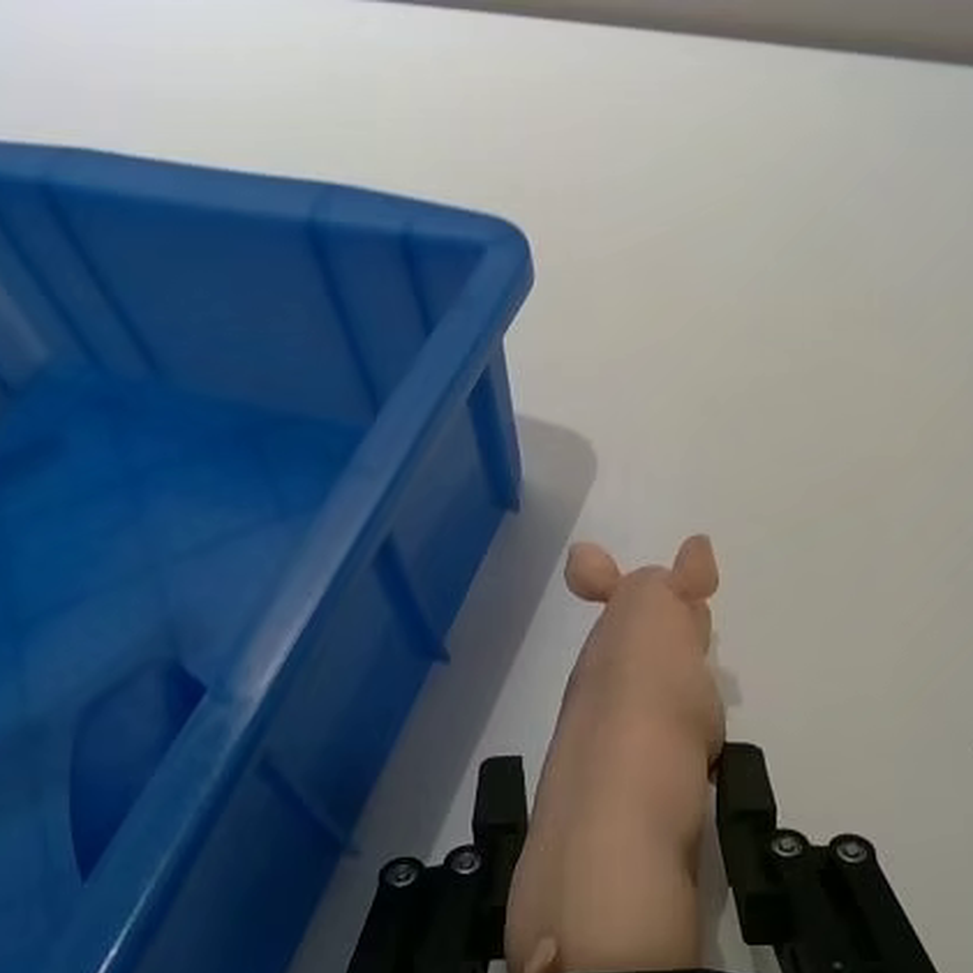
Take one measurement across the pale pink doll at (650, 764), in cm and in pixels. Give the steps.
Physical span: about 2.9 cm
Edges: (547, 759), (713, 768)
Span in pixels = sqrt((713 - 547)^2 + (768 - 759)^2) = 166 px
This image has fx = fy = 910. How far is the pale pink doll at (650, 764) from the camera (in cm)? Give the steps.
Depth = focal length * physical span / span in pixels = 910 * 2.9 / 166 = 15.9 cm
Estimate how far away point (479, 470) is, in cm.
21.6
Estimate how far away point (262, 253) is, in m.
0.216
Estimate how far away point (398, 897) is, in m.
0.143
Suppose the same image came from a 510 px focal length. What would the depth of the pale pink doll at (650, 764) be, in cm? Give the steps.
Depth = focal length * physical span / span in pixels = 510 * 2.9 / 166 = 8.9 cm
